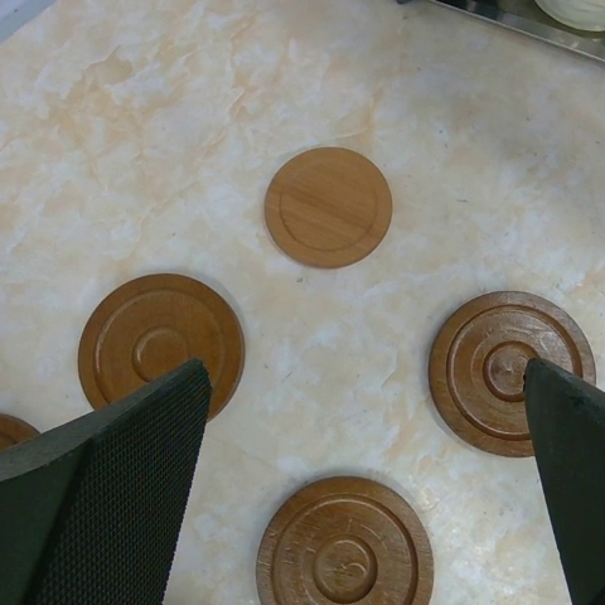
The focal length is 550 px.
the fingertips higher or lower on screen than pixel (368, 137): Lower
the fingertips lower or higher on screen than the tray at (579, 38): Lower
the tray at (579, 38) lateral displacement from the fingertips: Right by 16 cm
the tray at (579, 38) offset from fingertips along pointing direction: 34 cm
